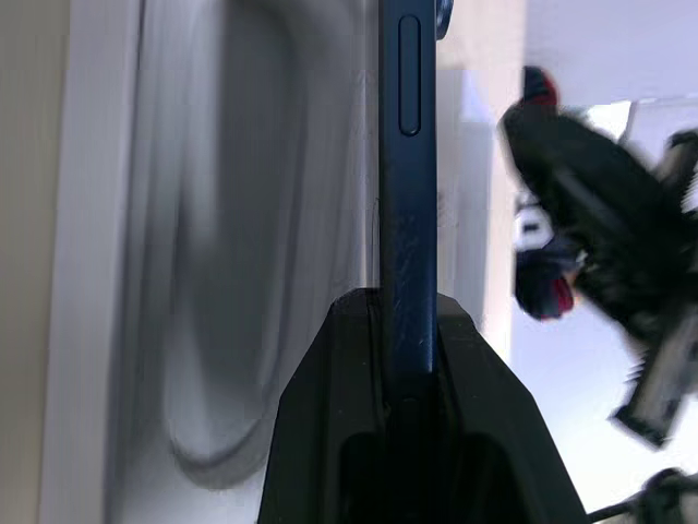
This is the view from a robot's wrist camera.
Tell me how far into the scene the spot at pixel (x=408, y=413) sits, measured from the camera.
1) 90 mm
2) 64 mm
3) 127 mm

2

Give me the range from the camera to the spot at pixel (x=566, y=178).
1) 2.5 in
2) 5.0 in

2

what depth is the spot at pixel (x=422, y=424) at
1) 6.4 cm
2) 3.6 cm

1

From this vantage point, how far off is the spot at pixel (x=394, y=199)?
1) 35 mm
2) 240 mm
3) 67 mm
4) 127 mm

3

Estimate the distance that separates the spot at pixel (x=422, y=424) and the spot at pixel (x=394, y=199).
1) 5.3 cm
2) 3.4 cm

2

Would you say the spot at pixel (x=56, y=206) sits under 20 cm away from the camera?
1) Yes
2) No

1

